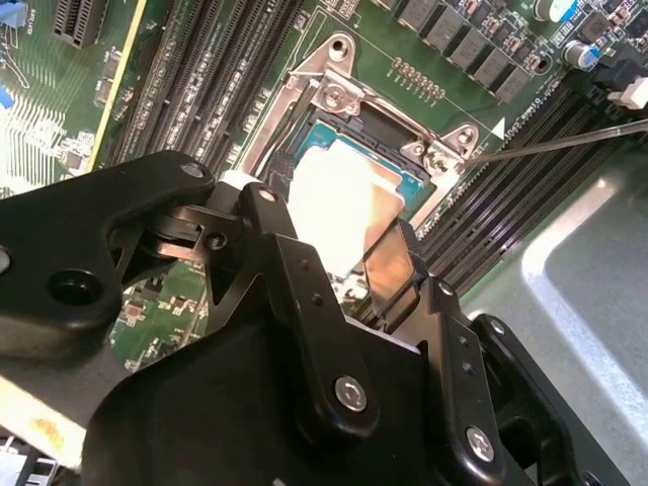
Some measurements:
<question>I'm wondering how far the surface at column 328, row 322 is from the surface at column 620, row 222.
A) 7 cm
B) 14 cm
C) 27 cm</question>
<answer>B</answer>
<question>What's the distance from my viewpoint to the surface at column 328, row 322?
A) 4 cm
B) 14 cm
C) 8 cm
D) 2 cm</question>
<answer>C</answer>
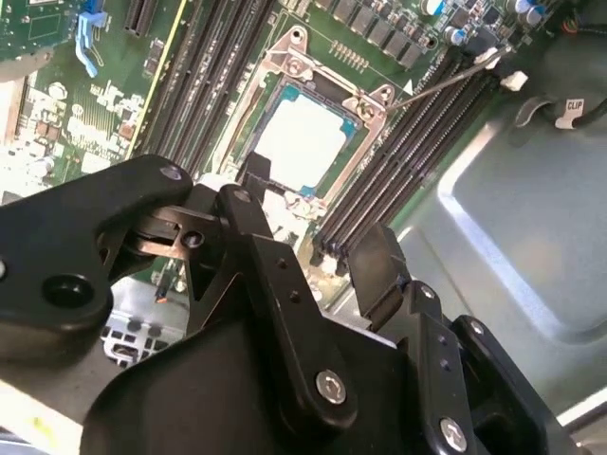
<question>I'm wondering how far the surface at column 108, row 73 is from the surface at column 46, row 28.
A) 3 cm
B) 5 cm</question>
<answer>B</answer>
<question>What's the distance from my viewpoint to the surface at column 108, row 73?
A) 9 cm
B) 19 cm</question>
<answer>B</answer>
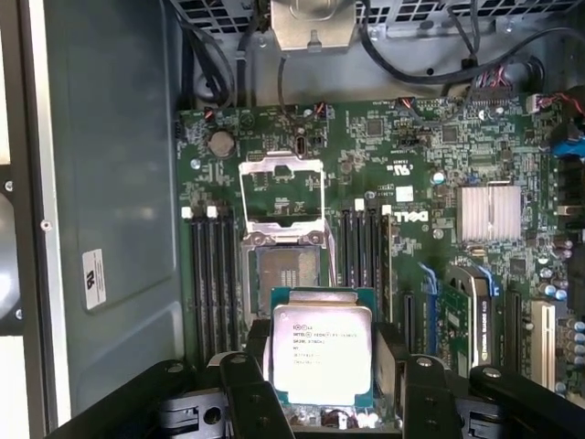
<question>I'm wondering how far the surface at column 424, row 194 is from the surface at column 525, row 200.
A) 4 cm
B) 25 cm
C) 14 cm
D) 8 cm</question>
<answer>D</answer>
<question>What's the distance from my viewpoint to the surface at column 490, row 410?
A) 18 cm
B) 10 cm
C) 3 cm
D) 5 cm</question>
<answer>B</answer>
